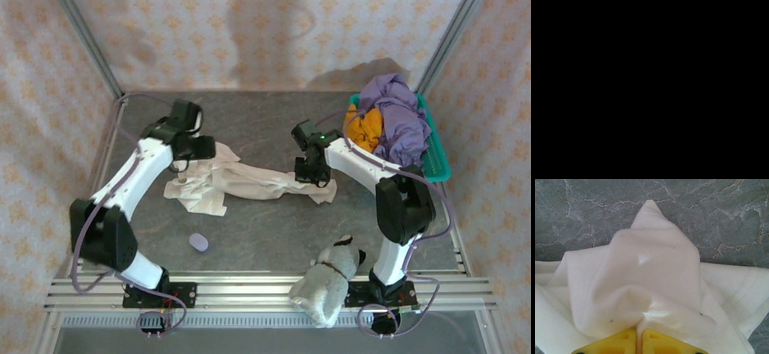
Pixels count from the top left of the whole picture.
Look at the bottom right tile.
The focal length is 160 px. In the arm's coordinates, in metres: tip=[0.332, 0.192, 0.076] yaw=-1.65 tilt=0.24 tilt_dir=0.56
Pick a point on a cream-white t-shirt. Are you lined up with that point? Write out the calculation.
Cream-white t-shirt: at (642, 277)
Going straight down, the gripper lands at: (649, 297)
Error right in the picture: about 0.000 m
Error up in the picture: about 0.031 m
Picture right, in the arm's axes = (cos(yaw), sin(yaw)) = (cos(-1.65), sin(-1.65)) = (-0.079, -0.997)
Picture up, in the arm's axes = (-sin(yaw), cos(yaw)) = (0.997, -0.079)
Move = error right * picture right + error up * picture up = 0.000 * (-0.079, -0.997) + 0.031 * (0.997, -0.079) = (0.031, -0.002) m
New position = tip + move = (0.332, 0.192) + (0.031, -0.002) = (0.363, 0.190) m
Distance to move = sqrt(0.031^2 + (-0.002)^2) = 0.031 m
Lined up (within 0.02 m)? 0.031 >= 0.02, so no
